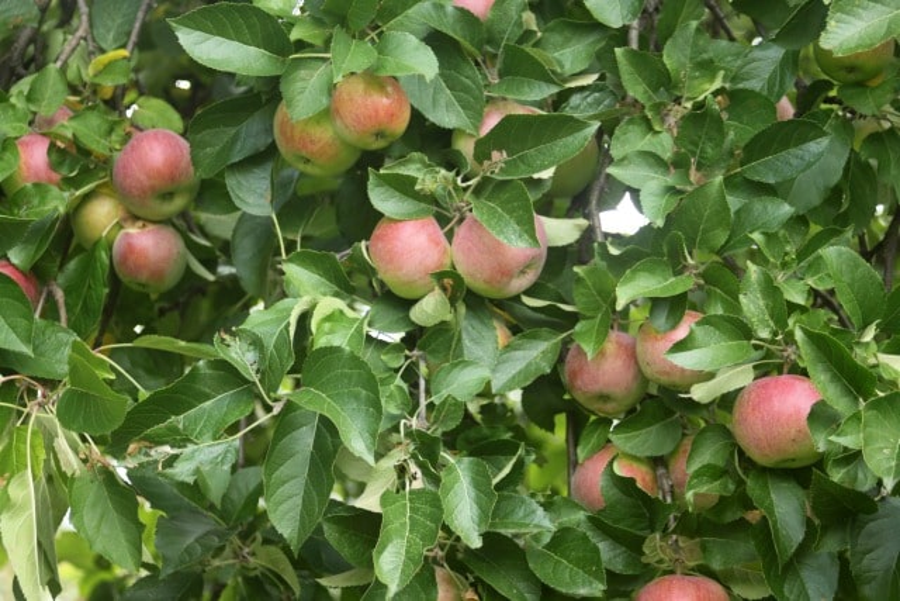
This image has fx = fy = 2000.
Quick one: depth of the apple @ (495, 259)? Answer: about 1446 millimetres
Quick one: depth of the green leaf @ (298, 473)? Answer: about 1345 millimetres
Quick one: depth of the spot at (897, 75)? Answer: about 1534 millimetres
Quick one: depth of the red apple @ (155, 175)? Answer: about 1629 millimetres
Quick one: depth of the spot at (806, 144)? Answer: about 1466 millimetres
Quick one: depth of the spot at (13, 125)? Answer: about 1581 millimetres
